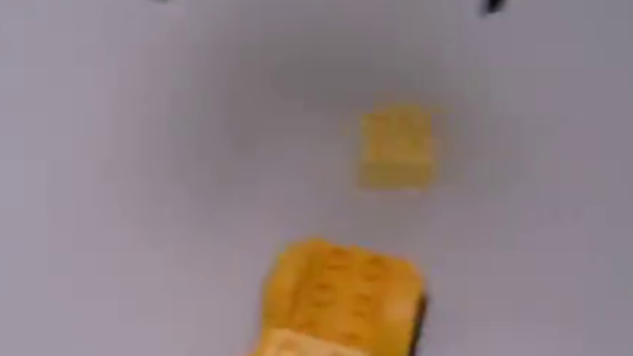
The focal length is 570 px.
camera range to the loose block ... 10 inches
